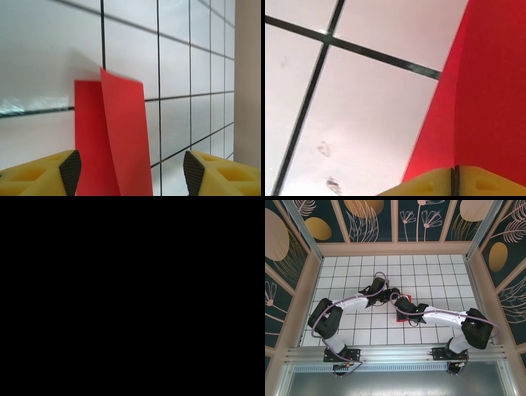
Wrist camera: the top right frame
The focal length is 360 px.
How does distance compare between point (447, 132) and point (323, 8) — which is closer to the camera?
point (447, 132)

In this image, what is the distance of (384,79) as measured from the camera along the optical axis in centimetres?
17.3

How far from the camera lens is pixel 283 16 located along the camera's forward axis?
0.188m

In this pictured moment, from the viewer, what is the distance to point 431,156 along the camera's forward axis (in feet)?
0.535

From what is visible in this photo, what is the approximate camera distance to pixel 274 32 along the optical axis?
19.0 cm

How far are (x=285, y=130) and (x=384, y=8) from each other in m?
0.077

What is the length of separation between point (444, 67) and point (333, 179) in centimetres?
7.4

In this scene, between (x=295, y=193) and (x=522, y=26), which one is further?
(x=295, y=193)

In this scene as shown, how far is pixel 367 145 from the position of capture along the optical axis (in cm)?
17.6

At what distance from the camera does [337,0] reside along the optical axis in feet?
0.591

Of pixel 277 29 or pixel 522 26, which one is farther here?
pixel 277 29

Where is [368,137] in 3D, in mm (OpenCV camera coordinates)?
(-12, 18, 176)

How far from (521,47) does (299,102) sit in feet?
0.358

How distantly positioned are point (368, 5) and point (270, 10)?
5.3 centimetres

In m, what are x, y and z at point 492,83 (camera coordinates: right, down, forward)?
(0.042, -0.006, 0.154)

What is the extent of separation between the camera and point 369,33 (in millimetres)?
175

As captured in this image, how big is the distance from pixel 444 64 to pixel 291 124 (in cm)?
8.1

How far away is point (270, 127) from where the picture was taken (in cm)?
19.1

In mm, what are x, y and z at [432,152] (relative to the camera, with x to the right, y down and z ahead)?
(17, 24, 163)

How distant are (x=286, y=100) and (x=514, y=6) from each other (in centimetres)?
11.9

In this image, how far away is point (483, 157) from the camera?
0.152 meters
